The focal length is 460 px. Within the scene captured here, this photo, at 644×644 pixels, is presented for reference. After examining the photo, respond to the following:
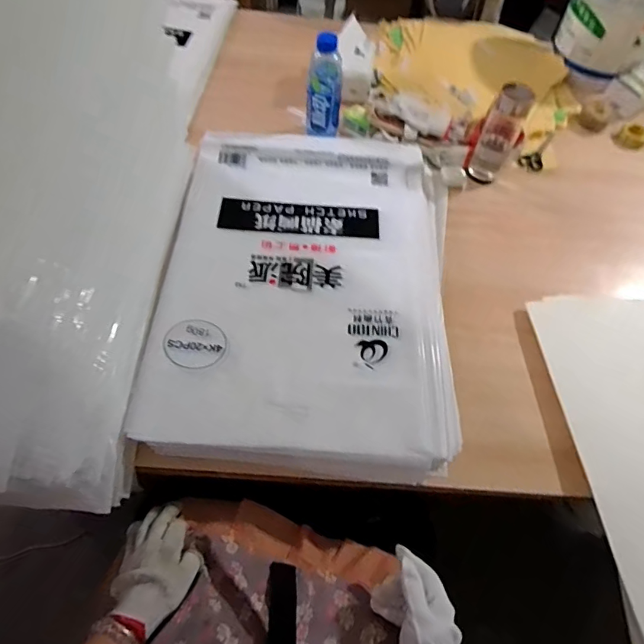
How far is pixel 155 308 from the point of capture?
682 millimetres

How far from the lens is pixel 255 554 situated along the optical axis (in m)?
0.623

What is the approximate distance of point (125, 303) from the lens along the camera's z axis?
633 millimetres

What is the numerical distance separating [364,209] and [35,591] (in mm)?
1228

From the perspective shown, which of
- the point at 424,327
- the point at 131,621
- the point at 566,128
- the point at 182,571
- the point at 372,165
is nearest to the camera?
the point at 131,621

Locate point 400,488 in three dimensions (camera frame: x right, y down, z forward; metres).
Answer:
(0.104, 0.220, 0.617)

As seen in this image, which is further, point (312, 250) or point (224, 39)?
point (224, 39)

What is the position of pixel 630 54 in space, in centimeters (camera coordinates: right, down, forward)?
(70.4, -61.2, 102.0)

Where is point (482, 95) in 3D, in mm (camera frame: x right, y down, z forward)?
(375, -530, 1051)

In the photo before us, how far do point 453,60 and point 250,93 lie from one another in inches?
19.35

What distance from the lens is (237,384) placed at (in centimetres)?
65.0

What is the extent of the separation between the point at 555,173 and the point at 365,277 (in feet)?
1.781

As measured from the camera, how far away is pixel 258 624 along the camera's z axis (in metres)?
0.553

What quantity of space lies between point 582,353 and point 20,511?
1360 mm

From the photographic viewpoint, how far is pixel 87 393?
0.518 meters

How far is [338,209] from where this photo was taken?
31.83 inches

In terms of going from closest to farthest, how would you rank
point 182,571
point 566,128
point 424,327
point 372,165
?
point 182,571 < point 424,327 < point 372,165 < point 566,128

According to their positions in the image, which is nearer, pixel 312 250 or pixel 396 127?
pixel 312 250

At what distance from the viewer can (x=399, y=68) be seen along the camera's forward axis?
1.061 metres

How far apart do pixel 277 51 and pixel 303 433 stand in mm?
899

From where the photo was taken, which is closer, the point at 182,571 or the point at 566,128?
the point at 182,571

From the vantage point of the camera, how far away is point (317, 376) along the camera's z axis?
656mm

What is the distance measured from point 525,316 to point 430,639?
482mm
